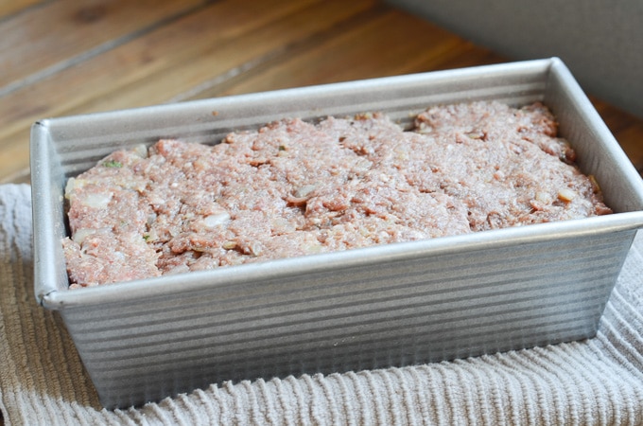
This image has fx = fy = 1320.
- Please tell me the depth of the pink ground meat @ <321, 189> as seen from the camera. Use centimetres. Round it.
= 53
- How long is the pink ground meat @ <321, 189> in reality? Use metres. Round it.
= 0.20
